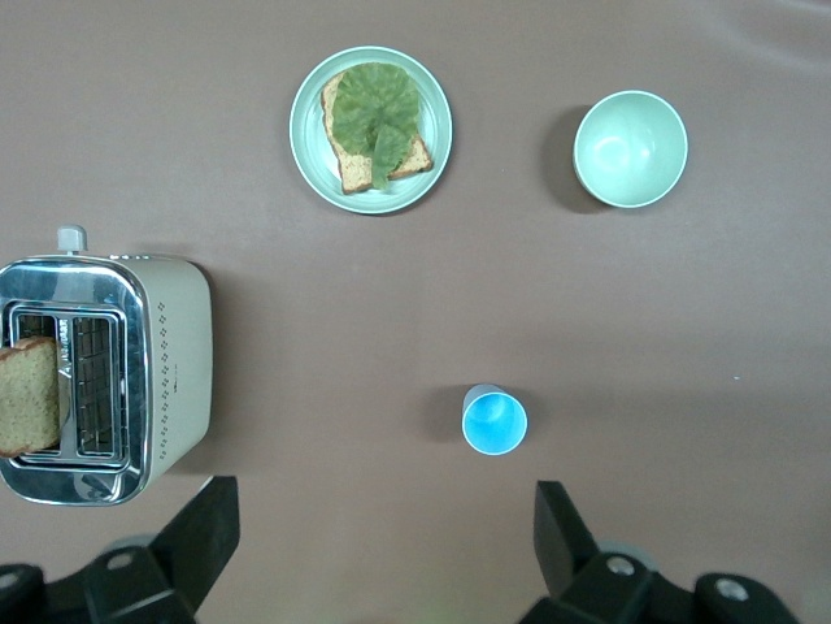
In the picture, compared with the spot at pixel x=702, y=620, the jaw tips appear higher.
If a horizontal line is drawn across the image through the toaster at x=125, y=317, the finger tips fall below it.
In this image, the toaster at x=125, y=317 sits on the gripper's left.
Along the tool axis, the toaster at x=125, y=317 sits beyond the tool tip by 32.5 cm.
